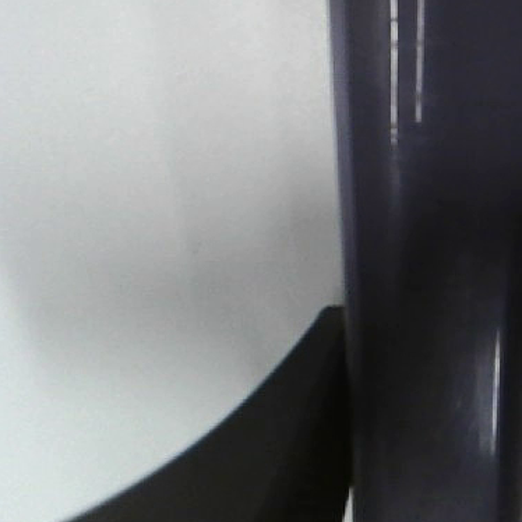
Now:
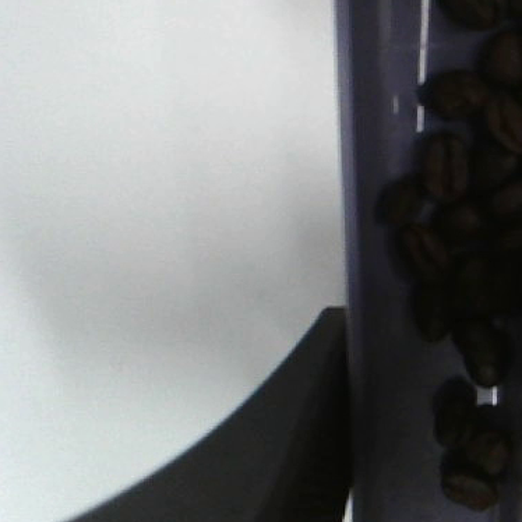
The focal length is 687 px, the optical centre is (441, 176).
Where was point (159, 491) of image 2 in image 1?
on the gripper
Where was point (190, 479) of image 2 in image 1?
on the gripper
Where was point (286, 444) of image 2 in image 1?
on the gripper
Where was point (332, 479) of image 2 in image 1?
on the gripper
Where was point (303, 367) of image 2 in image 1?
on the gripper
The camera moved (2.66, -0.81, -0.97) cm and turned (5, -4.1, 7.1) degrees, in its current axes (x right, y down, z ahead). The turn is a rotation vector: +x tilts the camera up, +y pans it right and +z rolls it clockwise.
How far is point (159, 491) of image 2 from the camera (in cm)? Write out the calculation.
In image 1: it moves with the camera, so can't triangulate
Estimated depth: about 6.7 cm
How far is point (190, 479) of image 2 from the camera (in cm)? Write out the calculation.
In image 1: it moves with the camera, so can't triangulate
Estimated depth: about 6.9 cm
